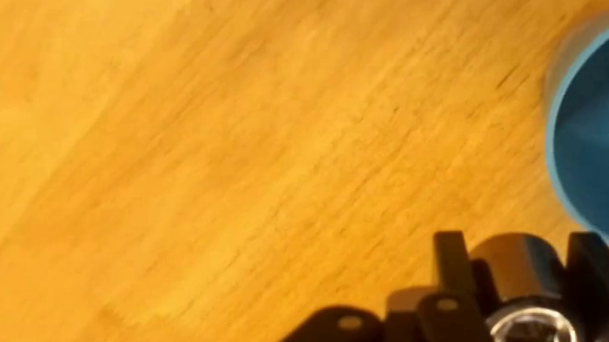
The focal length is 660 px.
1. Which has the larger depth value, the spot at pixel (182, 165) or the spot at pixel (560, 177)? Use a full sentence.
Of the spot at pixel (182, 165) and the spot at pixel (560, 177), the one sitting further away is the spot at pixel (182, 165).
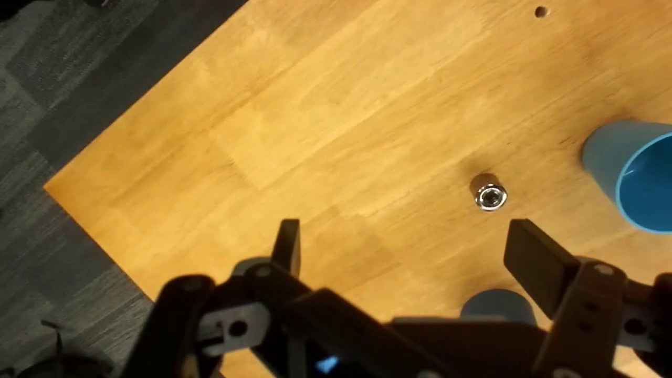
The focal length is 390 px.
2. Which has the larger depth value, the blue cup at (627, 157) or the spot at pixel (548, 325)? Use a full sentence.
Of the blue cup at (627, 157) and the spot at pixel (548, 325), the one sitting further away is the spot at pixel (548, 325).
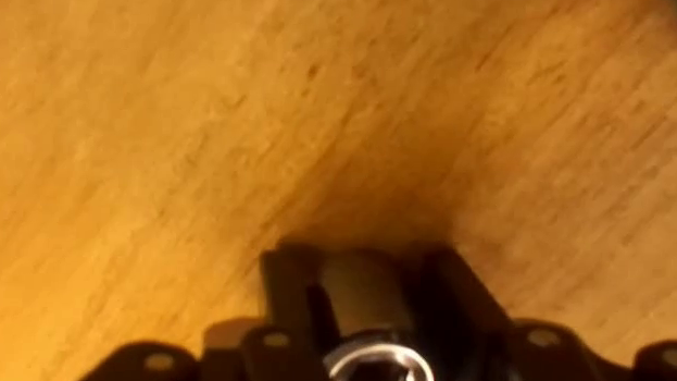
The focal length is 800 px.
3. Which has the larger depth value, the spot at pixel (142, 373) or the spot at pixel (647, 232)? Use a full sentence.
Of the spot at pixel (142, 373) and the spot at pixel (647, 232), the one sitting further away is the spot at pixel (647, 232).
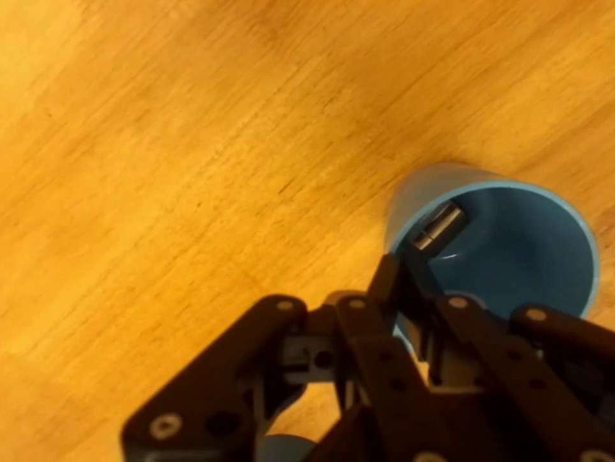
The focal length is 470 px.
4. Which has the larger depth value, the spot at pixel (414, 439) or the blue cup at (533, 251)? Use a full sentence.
Of the spot at pixel (414, 439) and the blue cup at (533, 251), the one sitting further away is the blue cup at (533, 251).
